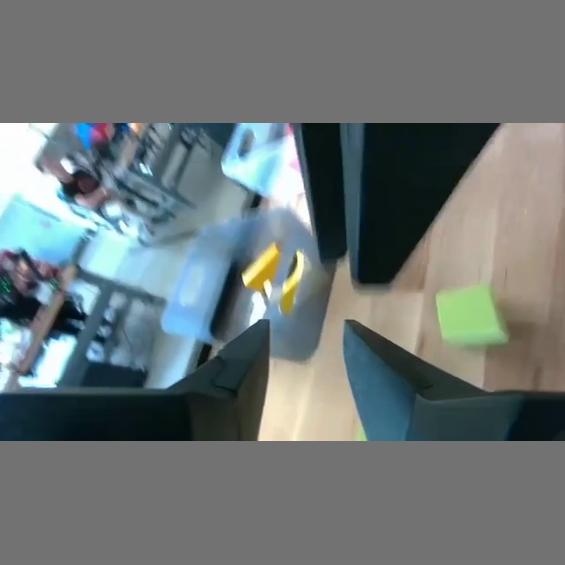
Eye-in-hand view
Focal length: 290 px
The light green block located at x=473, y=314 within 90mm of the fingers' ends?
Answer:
No
